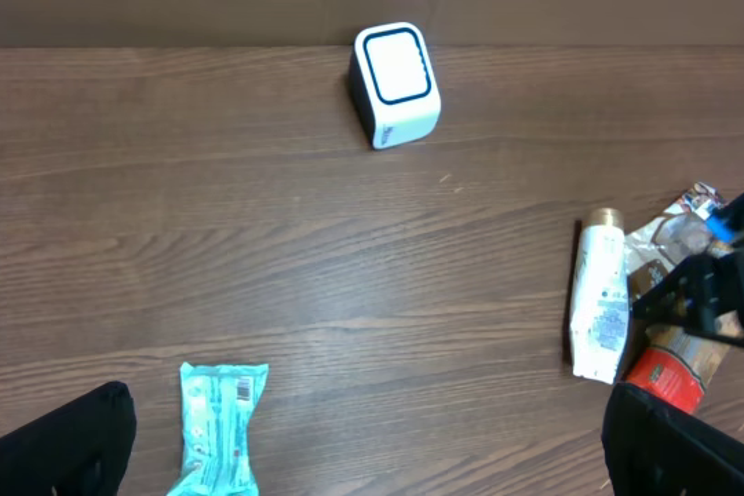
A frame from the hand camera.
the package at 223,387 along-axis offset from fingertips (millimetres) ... 263
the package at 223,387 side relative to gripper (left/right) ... left
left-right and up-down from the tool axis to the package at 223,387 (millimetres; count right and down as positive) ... -136, 243
